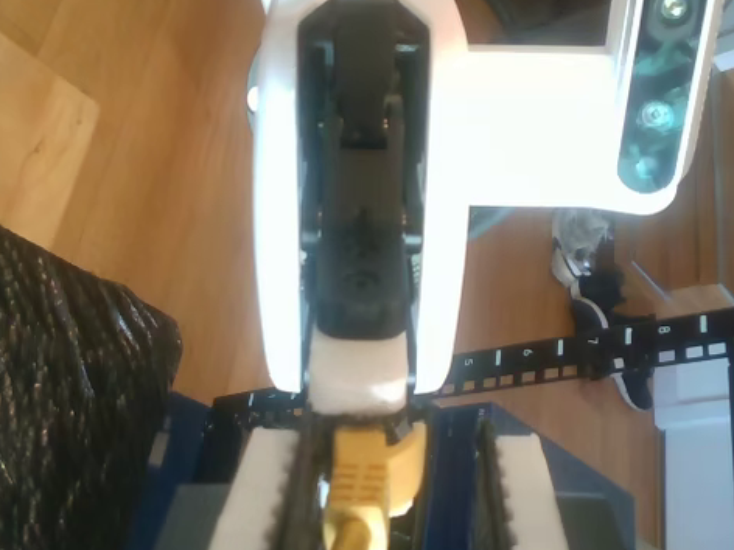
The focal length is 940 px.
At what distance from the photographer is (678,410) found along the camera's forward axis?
3.711 metres

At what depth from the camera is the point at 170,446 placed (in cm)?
73.6

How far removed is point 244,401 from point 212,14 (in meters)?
1.690

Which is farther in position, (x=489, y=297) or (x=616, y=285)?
(x=616, y=285)

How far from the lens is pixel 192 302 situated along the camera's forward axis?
2043mm

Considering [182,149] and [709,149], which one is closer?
[182,149]

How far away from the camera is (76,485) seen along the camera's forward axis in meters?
0.608

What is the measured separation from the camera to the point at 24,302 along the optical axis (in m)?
0.591

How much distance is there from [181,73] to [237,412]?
5.014 feet

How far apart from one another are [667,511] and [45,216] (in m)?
3.310

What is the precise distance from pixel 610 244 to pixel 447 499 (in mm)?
2859

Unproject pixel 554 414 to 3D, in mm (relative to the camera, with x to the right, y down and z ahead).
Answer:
(604, 448, 3051)

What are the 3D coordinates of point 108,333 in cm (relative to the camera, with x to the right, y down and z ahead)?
(-17.1, 3.8, 63.7)

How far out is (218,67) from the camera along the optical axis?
7.379 feet

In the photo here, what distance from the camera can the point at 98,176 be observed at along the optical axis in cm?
190.4

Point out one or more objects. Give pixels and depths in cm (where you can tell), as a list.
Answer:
- yellow boot [361,474]
- black perforated rack rail [702,328]: 53.3 cm

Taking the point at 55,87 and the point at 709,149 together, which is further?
the point at 709,149

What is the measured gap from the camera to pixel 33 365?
0.591 metres
